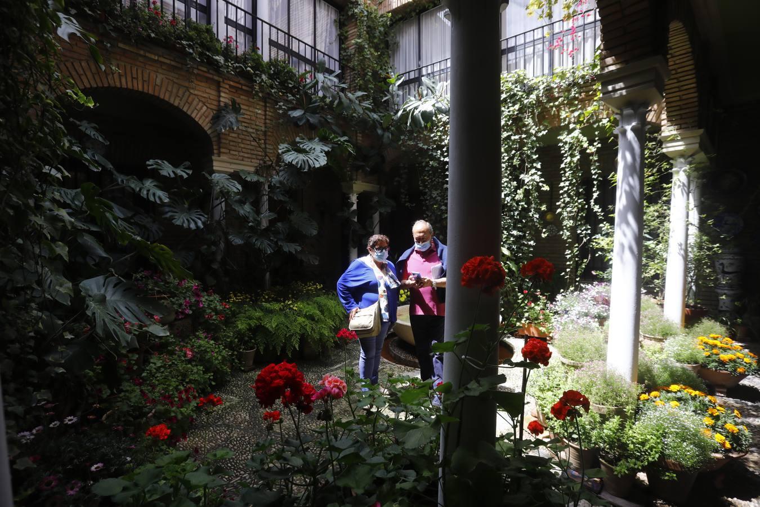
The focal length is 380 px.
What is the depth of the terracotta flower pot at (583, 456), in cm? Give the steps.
Edge pixels: (568, 456), (598, 456)
True span ≈ 20.0 cm
Span in pixels = 598 - 568 = 30 px
Depth = focal length * true span / span in pixels = 380 * 20.0 / 30 = 253.3 cm
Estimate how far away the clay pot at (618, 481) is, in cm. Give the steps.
Edge pixels: (600, 462), (636, 475)
True span ≈ 23.9 cm
Span in pixels = sqrt((636 - 600)^2 + (475 - 462)^2) = 38 px
Depth = focal length * true span / span in pixels = 380 * 23.9 / 38 = 239.0 cm
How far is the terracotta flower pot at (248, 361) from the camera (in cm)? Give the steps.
Edge pixels: (248, 349), (248, 371)
True span ≈ 26.9 cm
Span in pixels = 371 - 349 = 22 px
Depth = focal length * true span / span in pixels = 380 * 26.9 / 22 = 464.6 cm
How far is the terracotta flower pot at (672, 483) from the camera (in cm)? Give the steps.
Edge pixels: (646, 472), (692, 490)
True span ≈ 30.1 cm
Span in pixels = sqrt((692 - 646)^2 + (490 - 472)^2) = 49 px
Depth = focal length * true span / span in pixels = 380 * 30.1 / 49 = 233.4 cm
